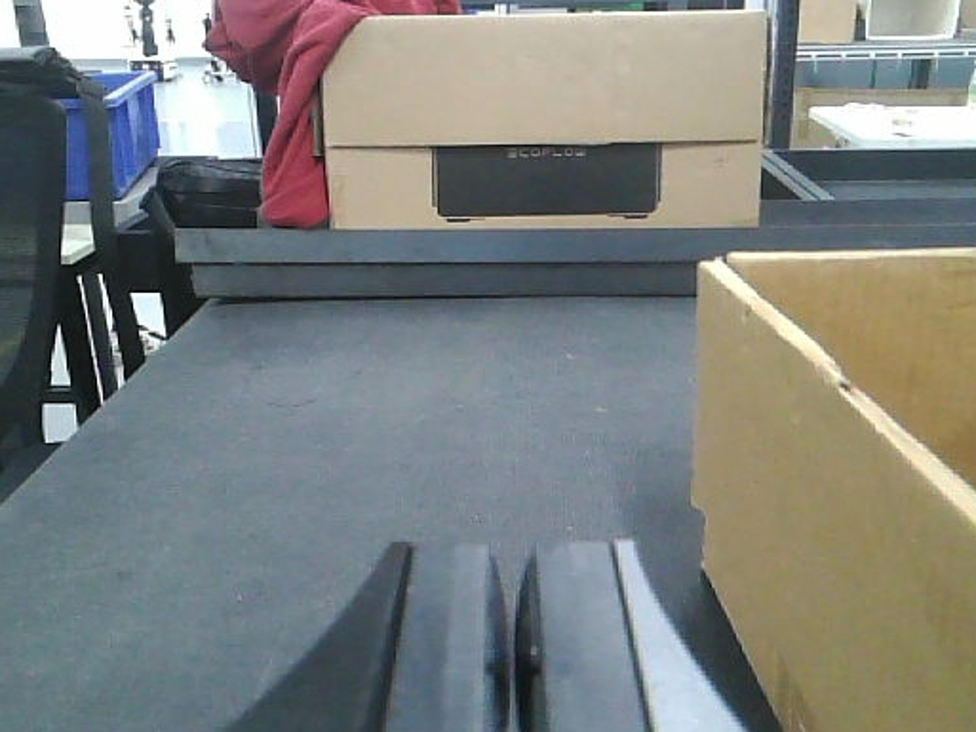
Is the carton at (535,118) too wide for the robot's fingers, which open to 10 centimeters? yes
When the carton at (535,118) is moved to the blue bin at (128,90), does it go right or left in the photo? left
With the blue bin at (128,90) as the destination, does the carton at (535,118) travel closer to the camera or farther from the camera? farther
